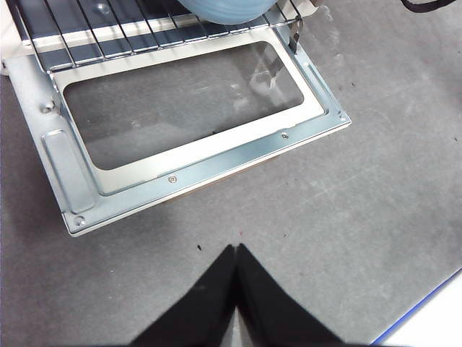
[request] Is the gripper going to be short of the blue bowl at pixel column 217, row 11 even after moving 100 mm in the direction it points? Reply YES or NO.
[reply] YES
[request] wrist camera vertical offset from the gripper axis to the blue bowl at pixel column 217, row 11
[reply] up: 103 mm
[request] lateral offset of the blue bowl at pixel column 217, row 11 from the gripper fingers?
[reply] left: 17 mm
